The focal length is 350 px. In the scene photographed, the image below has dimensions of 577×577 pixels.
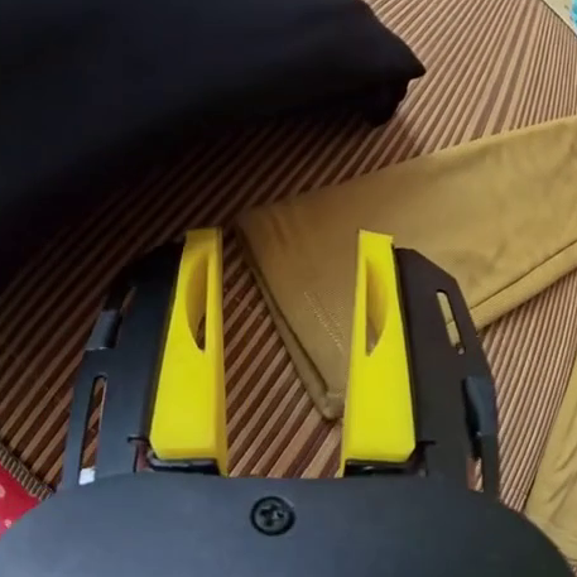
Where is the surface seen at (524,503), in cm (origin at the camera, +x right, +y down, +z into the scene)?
(17.7, 17.0, 21.1)

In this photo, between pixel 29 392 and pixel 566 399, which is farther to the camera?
pixel 566 399

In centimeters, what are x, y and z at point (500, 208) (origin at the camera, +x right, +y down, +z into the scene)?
(15.9, -5.5, 23.3)

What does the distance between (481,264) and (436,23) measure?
0.800 ft

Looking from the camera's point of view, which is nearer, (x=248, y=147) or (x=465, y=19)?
(x=248, y=147)

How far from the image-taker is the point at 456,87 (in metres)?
0.25

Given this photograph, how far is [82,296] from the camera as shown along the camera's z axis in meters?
0.16

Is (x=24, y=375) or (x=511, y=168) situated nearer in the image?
(x=24, y=375)

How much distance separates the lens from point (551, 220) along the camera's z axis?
0.25m

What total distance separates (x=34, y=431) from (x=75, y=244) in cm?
9.6

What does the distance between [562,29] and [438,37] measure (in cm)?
36.7

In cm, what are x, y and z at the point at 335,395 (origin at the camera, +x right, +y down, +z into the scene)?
(2.4, 5.5, 17.8)

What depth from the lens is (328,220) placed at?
0.19m

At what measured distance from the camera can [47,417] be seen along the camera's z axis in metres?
0.14

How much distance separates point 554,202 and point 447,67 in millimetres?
153

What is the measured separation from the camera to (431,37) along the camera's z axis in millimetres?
257

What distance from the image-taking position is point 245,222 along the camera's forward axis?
179mm

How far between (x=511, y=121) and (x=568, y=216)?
10.2 cm

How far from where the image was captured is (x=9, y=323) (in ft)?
0.48

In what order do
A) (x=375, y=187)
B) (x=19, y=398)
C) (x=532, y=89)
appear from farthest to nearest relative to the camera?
(x=532, y=89) > (x=375, y=187) > (x=19, y=398)

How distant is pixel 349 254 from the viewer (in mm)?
194

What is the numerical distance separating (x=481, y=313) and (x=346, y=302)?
0.318ft

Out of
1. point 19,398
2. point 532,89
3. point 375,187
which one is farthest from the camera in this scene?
point 532,89
